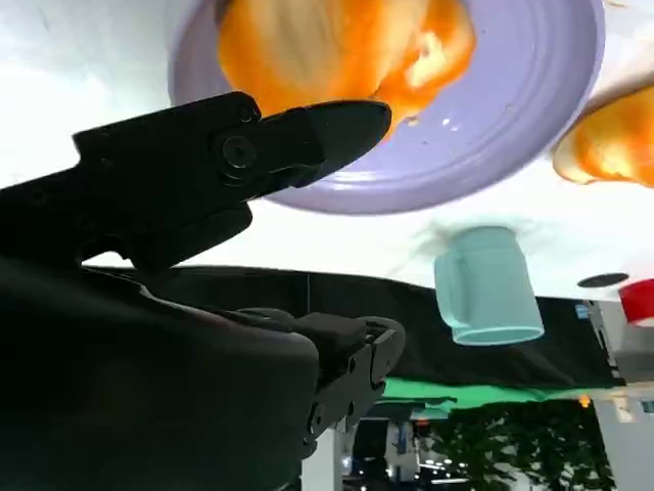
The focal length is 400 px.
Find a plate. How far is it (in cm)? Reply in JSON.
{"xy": [523, 91], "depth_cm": 20.6}
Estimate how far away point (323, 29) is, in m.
0.137
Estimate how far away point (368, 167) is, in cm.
27.0
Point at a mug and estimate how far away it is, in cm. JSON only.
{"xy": [484, 292], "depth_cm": 34.4}
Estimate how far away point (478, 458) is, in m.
4.076
